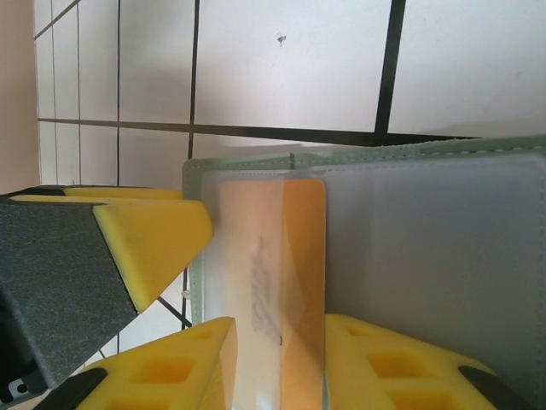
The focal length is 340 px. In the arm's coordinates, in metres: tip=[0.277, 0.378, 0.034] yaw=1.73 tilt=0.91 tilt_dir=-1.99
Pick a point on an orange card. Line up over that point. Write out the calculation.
Orange card: at (273, 256)
Where the gripper would land: (298, 326)
Error right in the image ≈ -0.010 m
Error up in the image ≈ 0.020 m
Image right, in the arm's axes = (cos(yaw), sin(yaw)) = (cos(1.73), sin(1.73)) = (-0.159, 0.987)
Image up, in the arm's axes = (-sin(yaw), cos(yaw)) = (-0.987, -0.159)
Move = error right · image right + error up · image up = -0.010 · (-0.159, 0.987) + 0.020 · (-0.987, -0.159) = (-0.018, -0.013) m
Goal = tip + move = (0.277, 0.378) + (-0.018, -0.013) = (0.259, 0.365) m
Distance to move = √((-0.018)² + (-0.013)²) = 0.022 m
Lined up before the move (within 0.02 m)? 0.022 ≥ 0.02, so no
